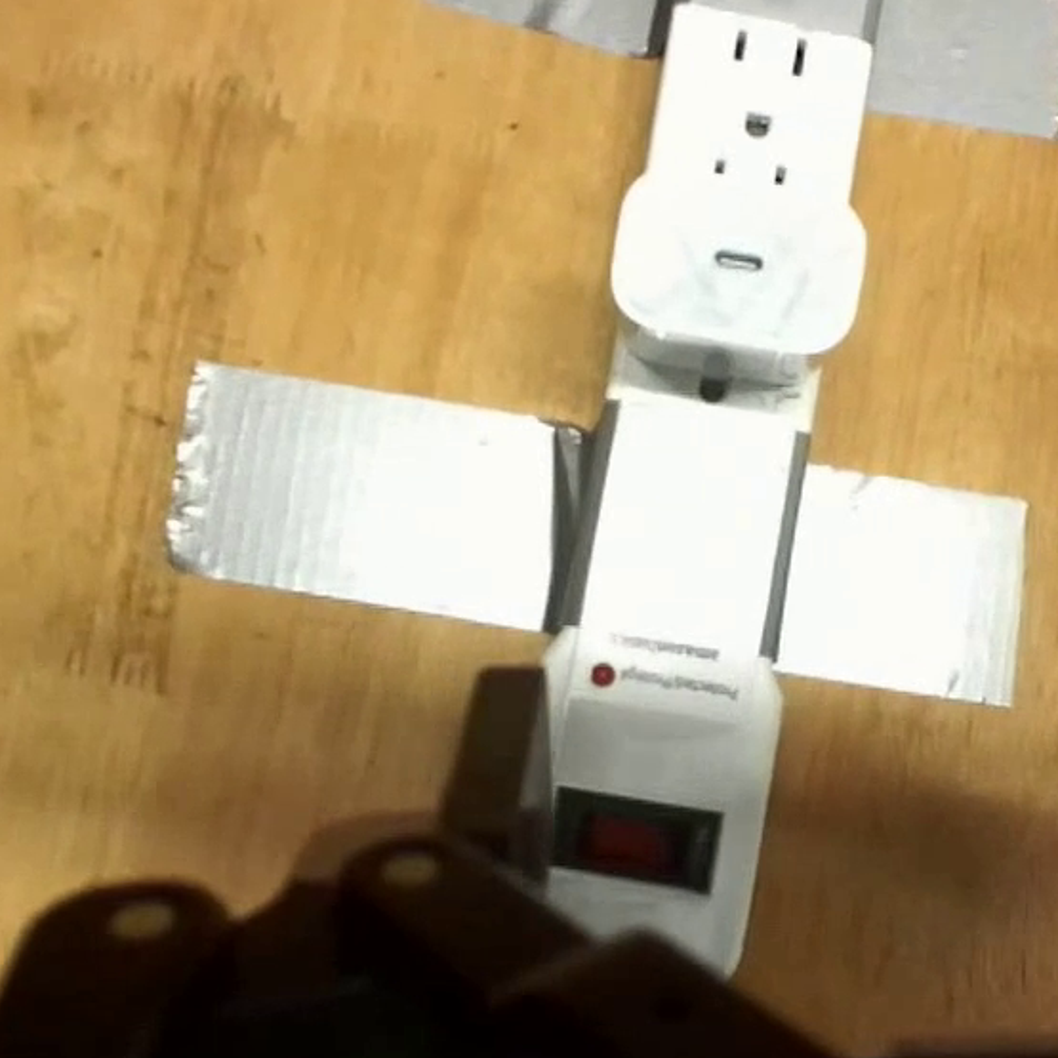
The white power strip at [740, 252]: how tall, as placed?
Around 3.1 inches.
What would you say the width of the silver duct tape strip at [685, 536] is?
Around 1.6 inches.
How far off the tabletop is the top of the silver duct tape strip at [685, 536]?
Around 1.2 inches.
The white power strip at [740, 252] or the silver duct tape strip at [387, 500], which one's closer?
The white power strip.
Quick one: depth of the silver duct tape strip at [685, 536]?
Around 11.4 inches.
